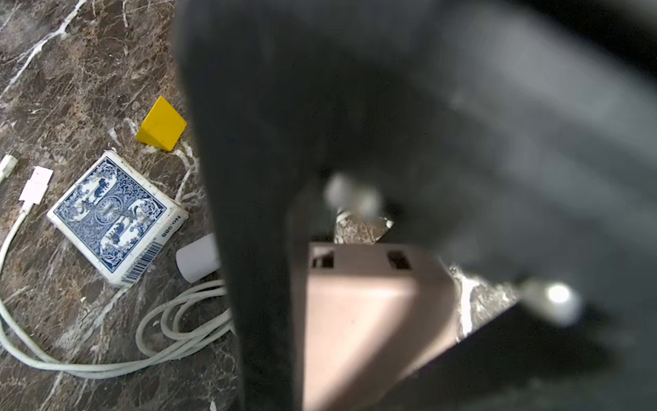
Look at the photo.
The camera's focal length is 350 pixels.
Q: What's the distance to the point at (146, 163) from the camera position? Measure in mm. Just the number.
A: 317
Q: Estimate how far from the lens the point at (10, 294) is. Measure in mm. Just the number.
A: 296
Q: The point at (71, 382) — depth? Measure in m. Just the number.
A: 0.265
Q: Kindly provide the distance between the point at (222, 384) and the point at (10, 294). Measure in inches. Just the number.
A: 7.5
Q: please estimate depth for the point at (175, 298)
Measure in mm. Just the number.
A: 262
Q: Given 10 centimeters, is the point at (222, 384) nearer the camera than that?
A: No.
